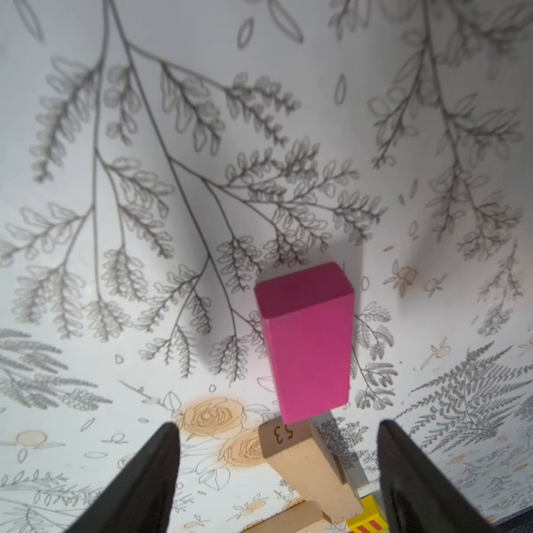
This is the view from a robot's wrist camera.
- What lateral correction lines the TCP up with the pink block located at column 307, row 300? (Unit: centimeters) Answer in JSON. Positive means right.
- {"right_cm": 0.9}
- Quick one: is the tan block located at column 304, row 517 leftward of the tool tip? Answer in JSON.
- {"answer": false}
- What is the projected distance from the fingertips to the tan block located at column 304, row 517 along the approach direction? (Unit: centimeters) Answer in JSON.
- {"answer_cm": 5.2}
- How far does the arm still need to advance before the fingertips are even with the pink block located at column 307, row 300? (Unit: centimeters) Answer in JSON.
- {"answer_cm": 1.1}
